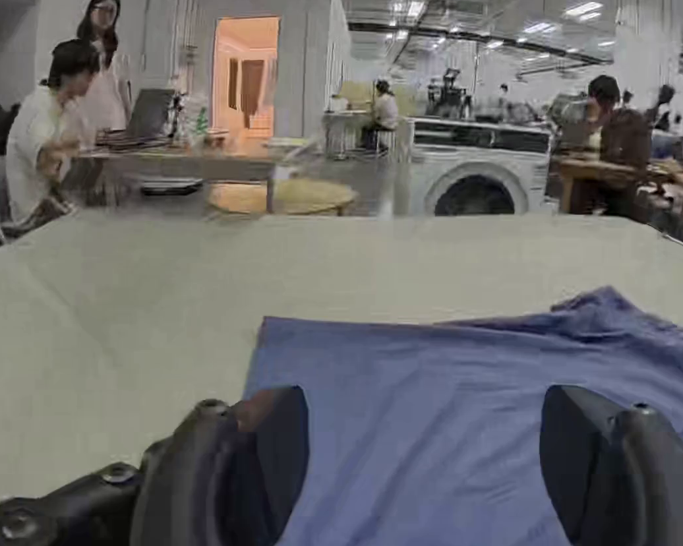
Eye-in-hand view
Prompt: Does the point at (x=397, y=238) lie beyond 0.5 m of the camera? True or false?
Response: True

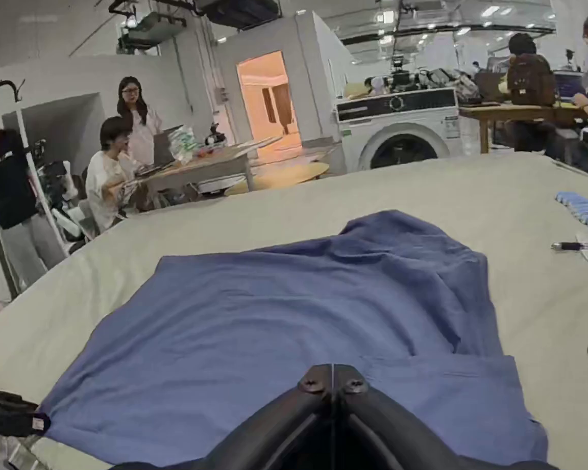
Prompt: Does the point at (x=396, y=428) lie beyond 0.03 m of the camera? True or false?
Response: True

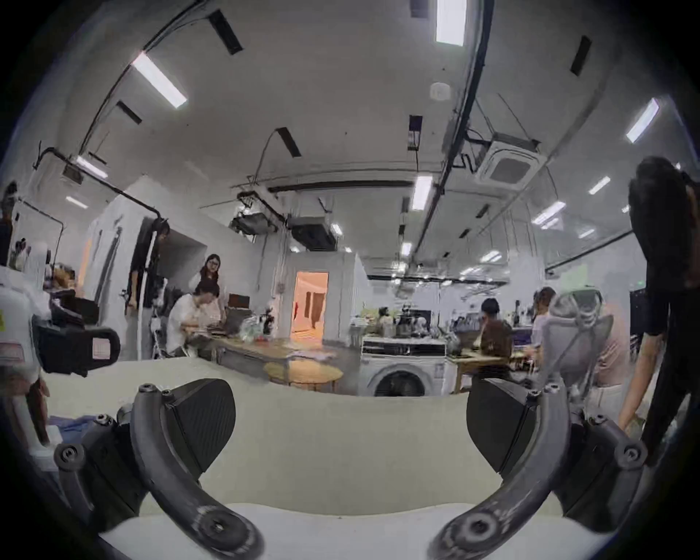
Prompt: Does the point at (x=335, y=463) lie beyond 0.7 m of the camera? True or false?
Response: False

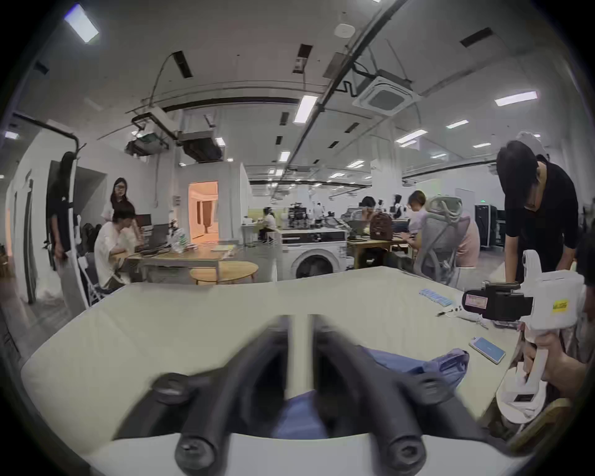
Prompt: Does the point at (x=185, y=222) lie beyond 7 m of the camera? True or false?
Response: False

